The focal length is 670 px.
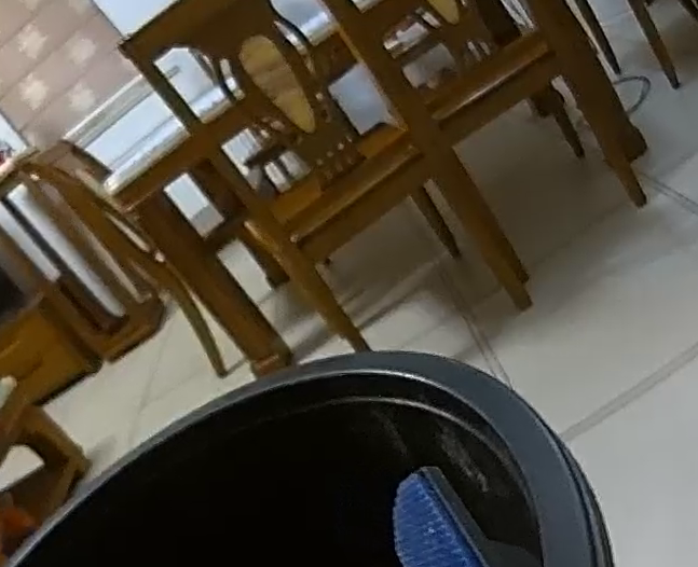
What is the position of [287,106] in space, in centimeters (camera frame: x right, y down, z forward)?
(-11.9, -37.3, 137.9)

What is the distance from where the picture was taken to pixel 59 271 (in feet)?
10.916

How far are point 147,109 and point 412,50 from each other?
2218 mm

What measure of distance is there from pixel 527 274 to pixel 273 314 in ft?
3.560

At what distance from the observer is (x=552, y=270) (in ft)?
5.538

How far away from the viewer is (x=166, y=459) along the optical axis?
286 mm

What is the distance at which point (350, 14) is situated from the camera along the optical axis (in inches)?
53.59

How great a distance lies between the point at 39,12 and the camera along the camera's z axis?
3102mm

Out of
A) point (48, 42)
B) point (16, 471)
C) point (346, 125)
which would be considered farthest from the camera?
point (48, 42)

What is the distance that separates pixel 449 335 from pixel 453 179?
0.400 meters

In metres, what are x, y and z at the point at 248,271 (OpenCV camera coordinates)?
(-0.435, -0.054, 2.895)

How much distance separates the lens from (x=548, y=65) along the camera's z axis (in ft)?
5.203

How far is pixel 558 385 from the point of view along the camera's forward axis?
133.9cm

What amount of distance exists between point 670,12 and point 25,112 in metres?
3.338

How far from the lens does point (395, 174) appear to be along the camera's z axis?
1.516 meters

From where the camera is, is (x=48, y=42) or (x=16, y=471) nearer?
(x=16, y=471)

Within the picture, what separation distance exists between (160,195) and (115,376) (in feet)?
4.733

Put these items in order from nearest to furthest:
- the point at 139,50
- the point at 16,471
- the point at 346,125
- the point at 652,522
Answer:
the point at 652,522 < the point at 139,50 < the point at 346,125 < the point at 16,471

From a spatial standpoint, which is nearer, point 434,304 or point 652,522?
point 652,522

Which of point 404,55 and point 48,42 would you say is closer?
point 404,55

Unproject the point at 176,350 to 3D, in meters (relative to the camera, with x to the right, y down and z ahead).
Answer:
(-0.736, 0.289, 2.798)

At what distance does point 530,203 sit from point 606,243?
0.435 m

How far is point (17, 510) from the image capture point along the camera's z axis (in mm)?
1901
